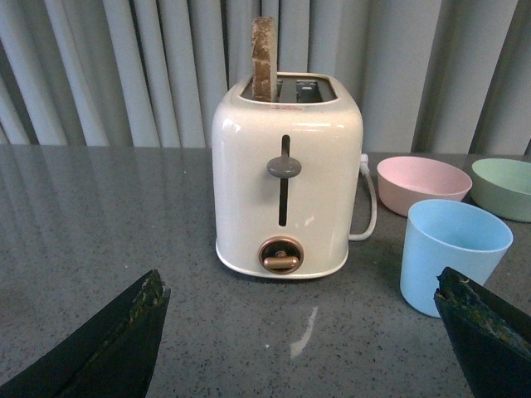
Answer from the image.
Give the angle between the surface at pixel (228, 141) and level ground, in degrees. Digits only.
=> 81
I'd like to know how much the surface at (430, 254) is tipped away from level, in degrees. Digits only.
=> 83
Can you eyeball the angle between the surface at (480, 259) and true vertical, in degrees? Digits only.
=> 4
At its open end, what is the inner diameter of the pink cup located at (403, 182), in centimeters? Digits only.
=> 11.4
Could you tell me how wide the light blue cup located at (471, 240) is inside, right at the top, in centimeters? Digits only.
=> 7.3
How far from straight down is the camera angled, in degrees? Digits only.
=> 61
